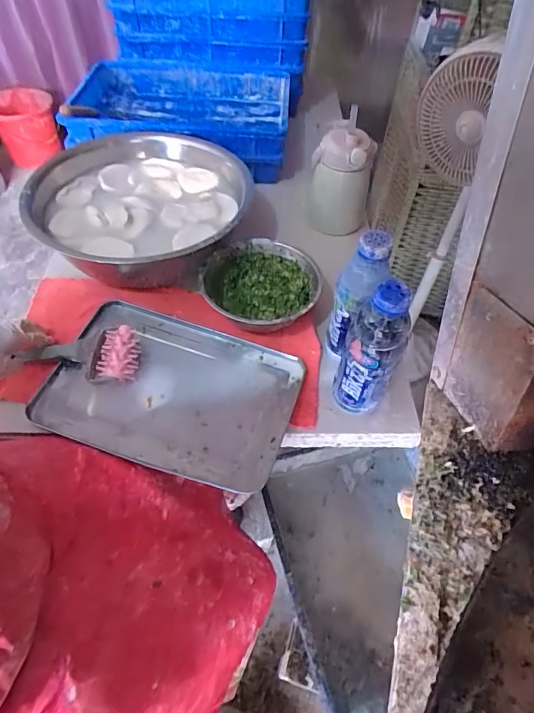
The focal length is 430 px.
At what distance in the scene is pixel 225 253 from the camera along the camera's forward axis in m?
0.740

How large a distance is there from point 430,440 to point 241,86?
988mm

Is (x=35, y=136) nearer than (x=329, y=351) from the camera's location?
No

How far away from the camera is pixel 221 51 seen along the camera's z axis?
105.8 centimetres

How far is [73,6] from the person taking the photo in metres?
2.130

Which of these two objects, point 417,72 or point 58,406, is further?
point 417,72

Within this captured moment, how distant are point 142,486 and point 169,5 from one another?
1.077 meters

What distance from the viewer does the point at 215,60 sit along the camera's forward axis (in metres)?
1.072

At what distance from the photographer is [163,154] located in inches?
34.55

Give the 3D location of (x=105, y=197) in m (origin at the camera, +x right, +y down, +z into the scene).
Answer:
(-0.297, -0.292, 0.796)

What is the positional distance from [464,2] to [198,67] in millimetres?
824

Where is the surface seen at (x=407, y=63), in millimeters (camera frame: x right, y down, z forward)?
(468, -973, 1438)

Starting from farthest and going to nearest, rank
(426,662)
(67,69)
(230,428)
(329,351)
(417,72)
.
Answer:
1. (67,69)
2. (417,72)
3. (329,351)
4. (230,428)
5. (426,662)

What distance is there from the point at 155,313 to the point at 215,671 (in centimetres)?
48.7

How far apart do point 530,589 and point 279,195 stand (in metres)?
0.823

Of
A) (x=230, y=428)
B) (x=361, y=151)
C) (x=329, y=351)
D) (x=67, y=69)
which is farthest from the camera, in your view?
(x=67, y=69)

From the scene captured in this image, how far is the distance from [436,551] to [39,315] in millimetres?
667

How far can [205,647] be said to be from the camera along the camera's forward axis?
1.486ft

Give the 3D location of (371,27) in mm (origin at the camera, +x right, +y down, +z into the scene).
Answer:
(509, -1599, 2109)

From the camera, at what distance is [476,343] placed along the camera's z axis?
433 millimetres

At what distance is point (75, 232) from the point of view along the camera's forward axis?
2.448 ft

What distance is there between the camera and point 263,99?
3.549 ft

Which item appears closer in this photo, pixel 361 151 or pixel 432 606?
pixel 432 606
